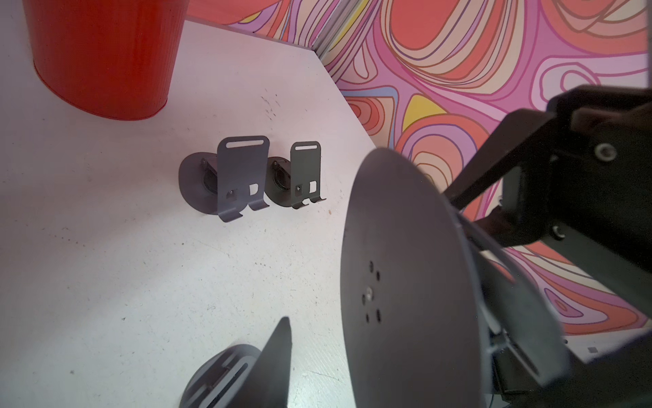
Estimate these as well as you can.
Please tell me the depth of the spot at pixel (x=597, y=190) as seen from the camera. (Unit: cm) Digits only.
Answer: 10.4
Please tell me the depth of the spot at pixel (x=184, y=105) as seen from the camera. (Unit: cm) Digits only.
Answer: 30.6
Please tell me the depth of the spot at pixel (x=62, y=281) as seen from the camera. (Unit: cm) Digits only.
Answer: 17.1
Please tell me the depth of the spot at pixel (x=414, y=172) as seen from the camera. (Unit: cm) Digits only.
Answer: 7.5
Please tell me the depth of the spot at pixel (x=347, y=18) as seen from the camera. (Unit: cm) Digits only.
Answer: 64.1
